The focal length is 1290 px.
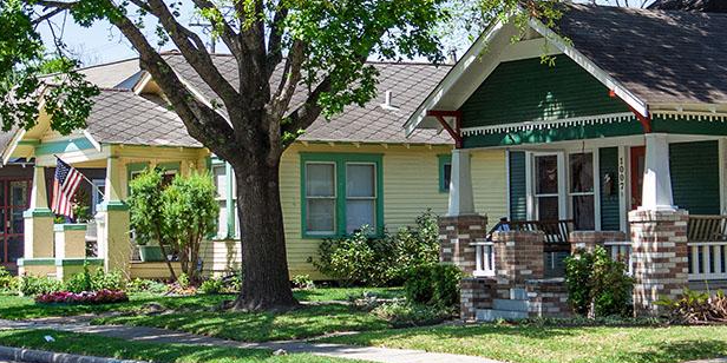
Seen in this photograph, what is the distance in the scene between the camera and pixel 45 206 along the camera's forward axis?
31676mm

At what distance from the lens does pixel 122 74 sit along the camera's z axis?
1630 inches

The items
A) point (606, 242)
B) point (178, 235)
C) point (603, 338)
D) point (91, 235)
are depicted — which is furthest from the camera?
point (91, 235)

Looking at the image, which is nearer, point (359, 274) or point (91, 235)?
point (359, 274)

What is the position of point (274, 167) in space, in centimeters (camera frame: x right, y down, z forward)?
(-150, -23, 2183)

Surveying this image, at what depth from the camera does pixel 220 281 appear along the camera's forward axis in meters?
27.9

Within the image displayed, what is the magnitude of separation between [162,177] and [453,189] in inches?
354

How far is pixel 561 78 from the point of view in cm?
2088

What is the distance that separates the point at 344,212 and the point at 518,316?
9985 millimetres

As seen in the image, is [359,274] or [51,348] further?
[359,274]

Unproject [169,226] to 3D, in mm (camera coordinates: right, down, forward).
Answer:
(-4207, 984, 28088)

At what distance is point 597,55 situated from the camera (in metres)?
19.8

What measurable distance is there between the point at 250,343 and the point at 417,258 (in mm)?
11089

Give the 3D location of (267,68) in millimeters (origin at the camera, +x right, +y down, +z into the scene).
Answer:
(-1625, -1905, 21842)

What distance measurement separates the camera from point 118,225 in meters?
29.0

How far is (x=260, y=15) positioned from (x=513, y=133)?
4864 mm

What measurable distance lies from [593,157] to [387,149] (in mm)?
7375

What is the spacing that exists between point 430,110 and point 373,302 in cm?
359

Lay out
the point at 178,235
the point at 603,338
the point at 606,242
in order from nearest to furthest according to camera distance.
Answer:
the point at 603,338 → the point at 606,242 → the point at 178,235

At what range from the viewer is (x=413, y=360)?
15.9m

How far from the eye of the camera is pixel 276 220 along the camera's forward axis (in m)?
21.9

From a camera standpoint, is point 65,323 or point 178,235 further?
point 178,235

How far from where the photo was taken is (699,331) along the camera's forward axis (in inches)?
678
